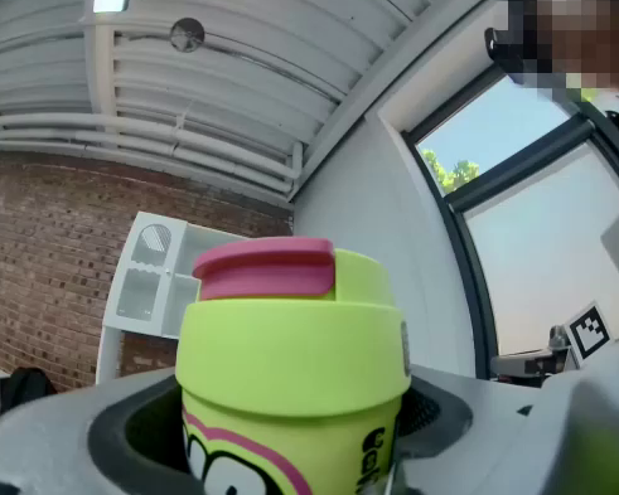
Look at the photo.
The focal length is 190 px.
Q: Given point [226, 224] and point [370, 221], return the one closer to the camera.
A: point [370, 221]
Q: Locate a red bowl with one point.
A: not in this picture
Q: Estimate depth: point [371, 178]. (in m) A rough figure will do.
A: 1.12 m
